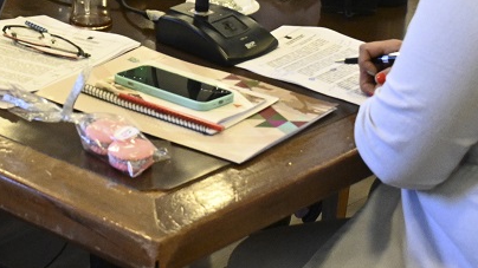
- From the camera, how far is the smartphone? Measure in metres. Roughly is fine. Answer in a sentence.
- The depth is 2.5 meters.
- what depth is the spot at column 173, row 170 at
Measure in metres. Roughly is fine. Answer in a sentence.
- Its depth is about 2.3 meters.
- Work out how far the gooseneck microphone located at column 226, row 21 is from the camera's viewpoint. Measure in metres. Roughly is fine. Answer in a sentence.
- The depth is 2.7 meters.
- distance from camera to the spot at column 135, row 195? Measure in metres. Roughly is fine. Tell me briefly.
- 2.3 meters or so.
